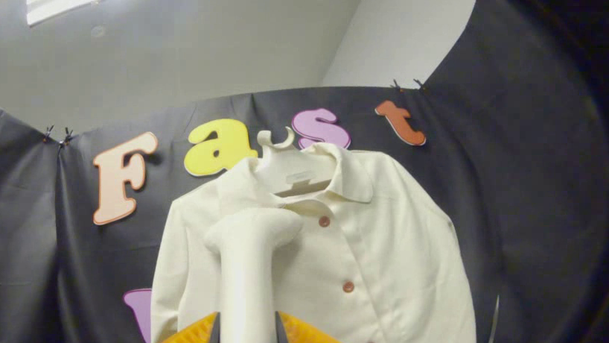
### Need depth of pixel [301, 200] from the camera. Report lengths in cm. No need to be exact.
32 cm

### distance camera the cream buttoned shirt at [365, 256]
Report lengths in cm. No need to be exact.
30 cm

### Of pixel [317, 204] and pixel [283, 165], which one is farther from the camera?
Pixel [283, 165]

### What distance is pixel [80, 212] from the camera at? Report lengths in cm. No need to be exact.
53 cm

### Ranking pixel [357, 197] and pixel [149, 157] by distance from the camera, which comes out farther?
Pixel [149, 157]

